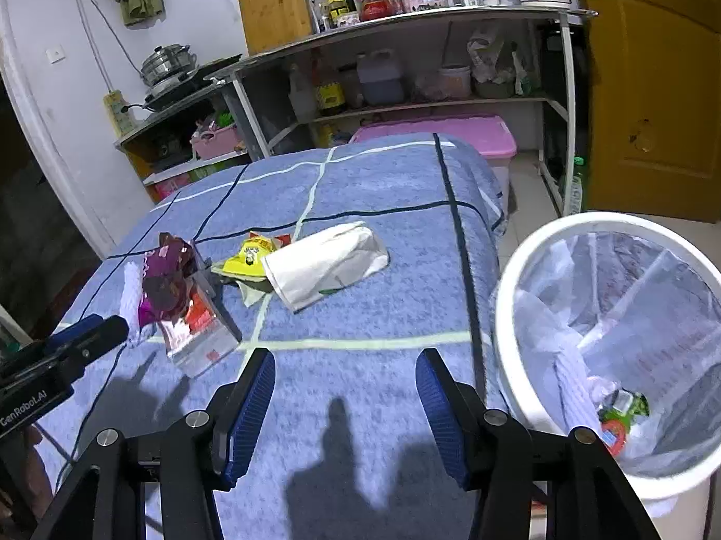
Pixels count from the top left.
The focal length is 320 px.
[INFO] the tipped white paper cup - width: 5 cm
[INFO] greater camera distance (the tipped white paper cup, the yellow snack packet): The yellow snack packet
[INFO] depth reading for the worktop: 23 cm
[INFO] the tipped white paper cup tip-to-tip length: 9 cm
